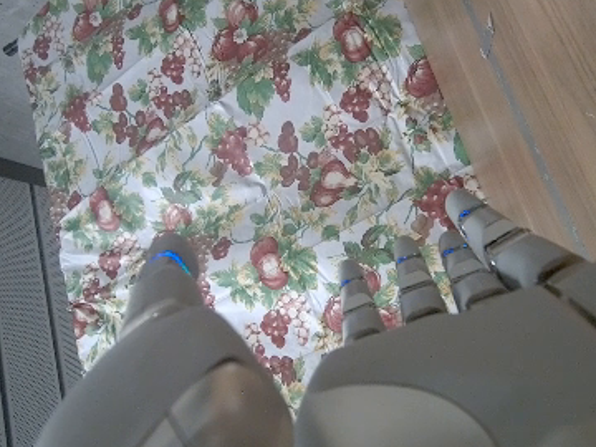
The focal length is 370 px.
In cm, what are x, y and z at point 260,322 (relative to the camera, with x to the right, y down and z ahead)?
(-6.7, 16.9, 68.4)

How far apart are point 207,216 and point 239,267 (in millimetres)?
151

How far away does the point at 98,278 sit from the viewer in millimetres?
825

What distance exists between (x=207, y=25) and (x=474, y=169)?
23.93 inches

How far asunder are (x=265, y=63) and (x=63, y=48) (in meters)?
0.554

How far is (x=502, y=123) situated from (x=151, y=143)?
68.1 centimetres

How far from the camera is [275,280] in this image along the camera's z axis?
2.152 feet

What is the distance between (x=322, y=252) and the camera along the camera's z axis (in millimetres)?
621

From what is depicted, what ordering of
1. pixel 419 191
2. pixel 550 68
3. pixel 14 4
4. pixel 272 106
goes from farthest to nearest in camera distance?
pixel 14 4
pixel 272 106
pixel 419 191
pixel 550 68

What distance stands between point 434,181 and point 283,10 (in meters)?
0.457

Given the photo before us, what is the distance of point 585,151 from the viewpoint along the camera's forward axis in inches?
9.10

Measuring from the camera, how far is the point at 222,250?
0.702 meters

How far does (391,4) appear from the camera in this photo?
0.667 metres

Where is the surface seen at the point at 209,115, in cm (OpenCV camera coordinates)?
(-17.3, -19.7, 75.8)

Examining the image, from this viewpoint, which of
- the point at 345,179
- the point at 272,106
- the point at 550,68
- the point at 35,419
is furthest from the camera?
the point at 35,419

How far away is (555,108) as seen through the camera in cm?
25.2

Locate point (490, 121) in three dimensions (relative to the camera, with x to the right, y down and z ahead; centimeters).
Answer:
(22.0, -10.6, 40.4)

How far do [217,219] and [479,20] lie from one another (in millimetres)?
562

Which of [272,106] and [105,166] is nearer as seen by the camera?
[272,106]

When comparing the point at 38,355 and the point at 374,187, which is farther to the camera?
the point at 38,355

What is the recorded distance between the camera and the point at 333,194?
2.177ft

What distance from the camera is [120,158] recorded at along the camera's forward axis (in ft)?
2.778

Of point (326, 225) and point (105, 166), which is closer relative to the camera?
point (326, 225)
